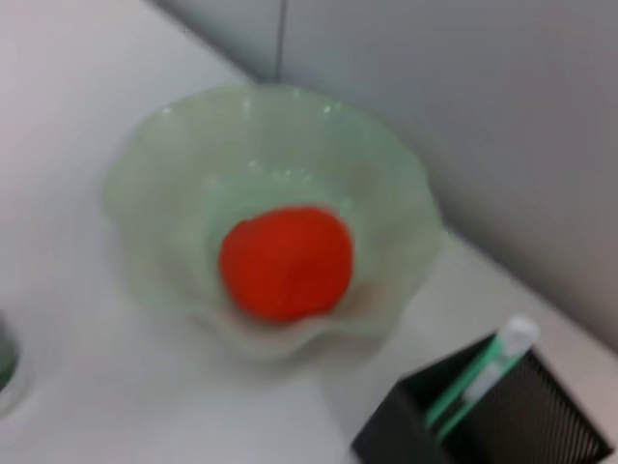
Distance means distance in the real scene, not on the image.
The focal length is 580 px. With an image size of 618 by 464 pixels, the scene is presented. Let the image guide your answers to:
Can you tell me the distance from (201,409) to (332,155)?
207 millimetres

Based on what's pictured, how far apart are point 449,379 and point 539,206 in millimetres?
175

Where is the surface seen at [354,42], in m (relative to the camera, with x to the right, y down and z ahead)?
(0.030, -0.144, 0.443)

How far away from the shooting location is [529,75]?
14.21 inches

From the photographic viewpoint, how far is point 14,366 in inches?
12.17

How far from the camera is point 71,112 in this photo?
1.552 ft

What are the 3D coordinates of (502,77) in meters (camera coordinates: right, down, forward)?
(0.119, -0.099, 0.375)

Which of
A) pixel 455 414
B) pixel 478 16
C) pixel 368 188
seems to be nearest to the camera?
pixel 455 414

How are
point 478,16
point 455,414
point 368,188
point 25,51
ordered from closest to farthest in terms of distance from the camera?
point 455,414
point 478,16
point 368,188
point 25,51

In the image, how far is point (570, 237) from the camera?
408 millimetres

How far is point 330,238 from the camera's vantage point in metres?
0.360

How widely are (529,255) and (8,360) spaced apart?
1.146 ft

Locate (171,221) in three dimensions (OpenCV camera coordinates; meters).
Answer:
(-0.100, -0.008, 0.407)

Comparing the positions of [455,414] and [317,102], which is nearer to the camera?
[455,414]

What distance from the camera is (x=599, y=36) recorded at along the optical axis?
31.9 cm

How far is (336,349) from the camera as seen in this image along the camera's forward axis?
382mm

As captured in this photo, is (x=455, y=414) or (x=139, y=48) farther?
(x=139, y=48)

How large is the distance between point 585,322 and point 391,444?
0.757 feet

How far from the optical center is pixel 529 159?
15.59 inches

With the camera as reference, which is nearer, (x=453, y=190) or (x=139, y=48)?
(x=453, y=190)

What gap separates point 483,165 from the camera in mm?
426

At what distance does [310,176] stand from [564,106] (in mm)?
185

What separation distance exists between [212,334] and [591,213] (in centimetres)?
25.9
